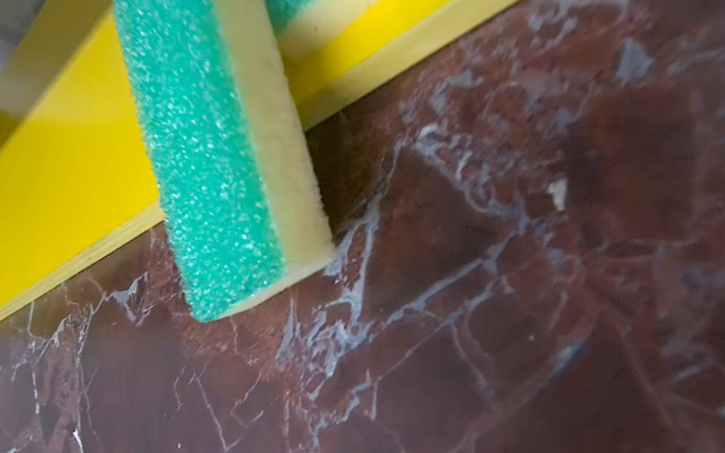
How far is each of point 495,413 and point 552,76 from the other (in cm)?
7.5

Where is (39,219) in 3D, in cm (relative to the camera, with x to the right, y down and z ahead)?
(-20.2, -0.3, 30.5)

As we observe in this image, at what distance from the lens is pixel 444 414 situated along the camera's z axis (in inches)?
4.77

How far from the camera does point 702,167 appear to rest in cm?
9.6

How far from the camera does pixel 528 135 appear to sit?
0.12 meters

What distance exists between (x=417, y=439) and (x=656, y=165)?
0.08 m

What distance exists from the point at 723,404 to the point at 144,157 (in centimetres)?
21.9

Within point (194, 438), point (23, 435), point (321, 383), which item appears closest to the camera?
point (321, 383)

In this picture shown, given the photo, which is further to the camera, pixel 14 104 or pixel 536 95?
pixel 14 104

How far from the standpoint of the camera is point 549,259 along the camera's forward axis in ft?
0.36

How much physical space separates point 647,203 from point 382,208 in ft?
0.22

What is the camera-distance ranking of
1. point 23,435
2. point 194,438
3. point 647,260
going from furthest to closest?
point 23,435, point 194,438, point 647,260

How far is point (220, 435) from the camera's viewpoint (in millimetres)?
177

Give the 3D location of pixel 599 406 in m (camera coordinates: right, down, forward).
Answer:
(0.048, 0.034, 0.100)

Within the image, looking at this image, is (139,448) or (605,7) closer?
(605,7)

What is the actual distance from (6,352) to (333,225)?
322mm

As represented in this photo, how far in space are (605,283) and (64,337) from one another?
0.955ft

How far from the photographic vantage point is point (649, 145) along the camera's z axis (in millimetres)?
102

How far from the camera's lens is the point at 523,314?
0.11 metres

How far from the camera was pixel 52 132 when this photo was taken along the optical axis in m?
0.31

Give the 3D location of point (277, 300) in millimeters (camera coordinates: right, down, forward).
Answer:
(-29, 24, 168)

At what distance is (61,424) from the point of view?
0.27m

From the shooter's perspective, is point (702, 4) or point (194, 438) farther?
point (194, 438)
